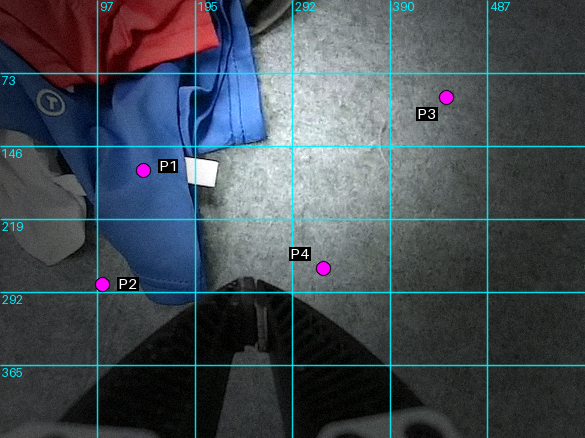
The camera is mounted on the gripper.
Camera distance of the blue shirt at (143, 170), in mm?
223 mm

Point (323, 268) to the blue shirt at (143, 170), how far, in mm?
109 mm

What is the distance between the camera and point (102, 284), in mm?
248 mm

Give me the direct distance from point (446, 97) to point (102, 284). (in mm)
224 mm

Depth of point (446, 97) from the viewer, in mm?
277 mm

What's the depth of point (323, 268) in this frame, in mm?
257 mm

